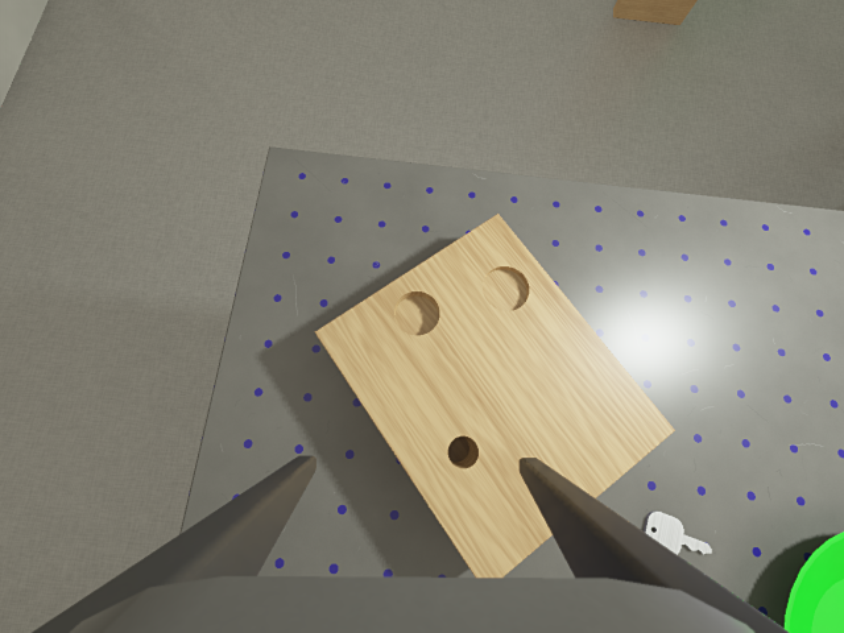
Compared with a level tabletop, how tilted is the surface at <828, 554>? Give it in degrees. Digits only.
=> 31
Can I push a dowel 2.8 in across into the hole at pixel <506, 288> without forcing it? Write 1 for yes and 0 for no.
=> 0
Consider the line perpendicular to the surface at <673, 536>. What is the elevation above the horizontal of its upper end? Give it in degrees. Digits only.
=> 90
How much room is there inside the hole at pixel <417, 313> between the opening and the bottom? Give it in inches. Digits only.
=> 0.4
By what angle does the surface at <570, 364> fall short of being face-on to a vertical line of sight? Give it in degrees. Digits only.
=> 0
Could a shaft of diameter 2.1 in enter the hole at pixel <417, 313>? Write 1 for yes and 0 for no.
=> 0
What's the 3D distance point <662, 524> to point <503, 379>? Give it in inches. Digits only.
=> 6.1
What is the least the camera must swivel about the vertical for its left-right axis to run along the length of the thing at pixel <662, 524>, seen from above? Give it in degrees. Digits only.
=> 20
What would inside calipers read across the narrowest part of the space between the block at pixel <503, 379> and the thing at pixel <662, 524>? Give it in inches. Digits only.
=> 1.8
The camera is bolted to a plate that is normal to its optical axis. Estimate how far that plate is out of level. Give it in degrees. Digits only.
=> 15
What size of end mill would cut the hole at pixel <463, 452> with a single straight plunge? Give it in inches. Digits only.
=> 0.8
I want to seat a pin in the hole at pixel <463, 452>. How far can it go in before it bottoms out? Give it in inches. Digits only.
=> 1.5
